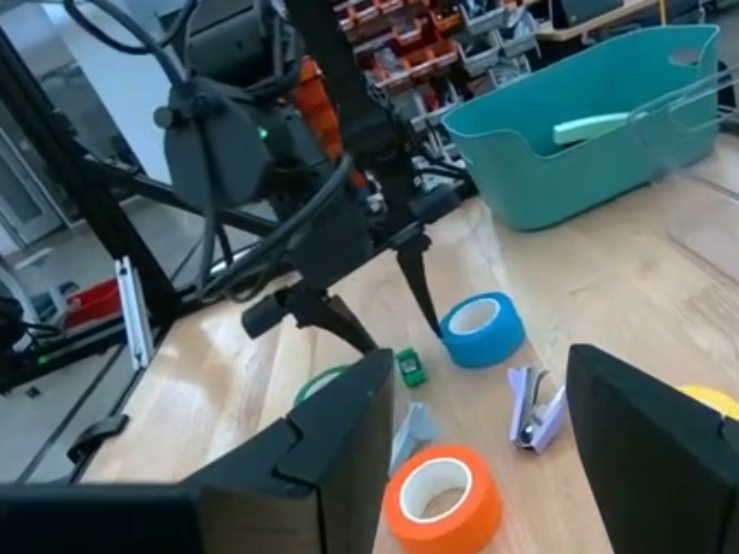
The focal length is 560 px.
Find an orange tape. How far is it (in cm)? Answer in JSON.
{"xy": [444, 539], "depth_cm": 28.1}
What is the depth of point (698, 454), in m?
0.064
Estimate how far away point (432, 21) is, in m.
2.320
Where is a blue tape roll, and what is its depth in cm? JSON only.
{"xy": [482, 323], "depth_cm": 45.3}
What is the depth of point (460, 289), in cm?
54.6
